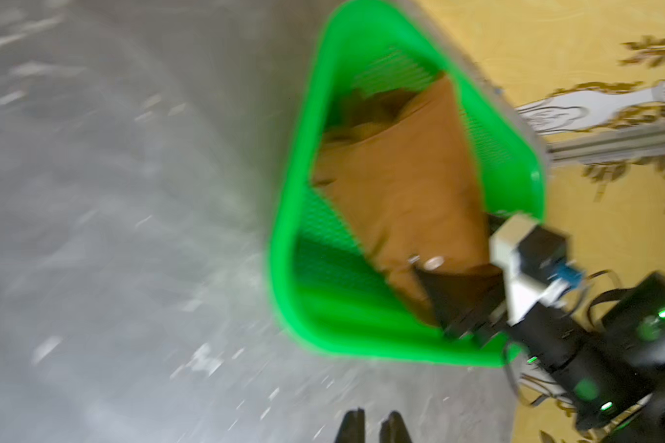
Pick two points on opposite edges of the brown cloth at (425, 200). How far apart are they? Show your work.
Real size: about 13.0 cm
Edge pixels: (346, 223), (479, 185)
Size in the image = sqrt((479 - 346)^2 + (223 - 185)^2) = 138 px
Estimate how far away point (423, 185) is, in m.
0.289
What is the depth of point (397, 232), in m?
0.302
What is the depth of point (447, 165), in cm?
29.2
